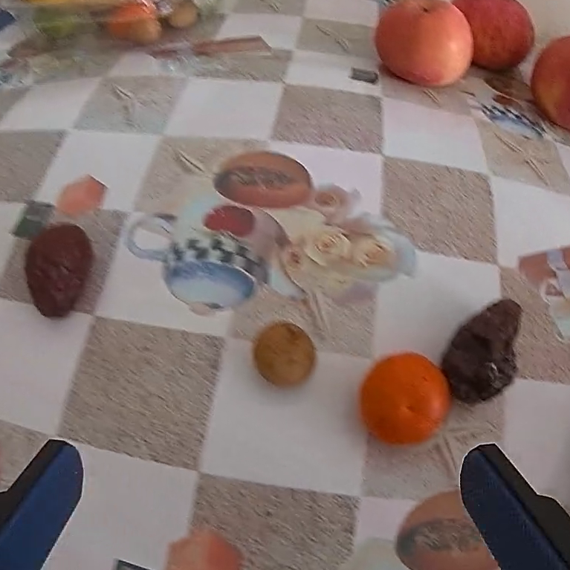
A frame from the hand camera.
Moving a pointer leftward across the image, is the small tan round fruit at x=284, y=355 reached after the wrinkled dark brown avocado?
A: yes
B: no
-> A
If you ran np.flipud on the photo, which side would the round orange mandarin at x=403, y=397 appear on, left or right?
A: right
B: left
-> A
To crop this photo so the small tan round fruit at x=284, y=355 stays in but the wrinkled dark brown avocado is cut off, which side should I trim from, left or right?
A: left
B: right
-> B
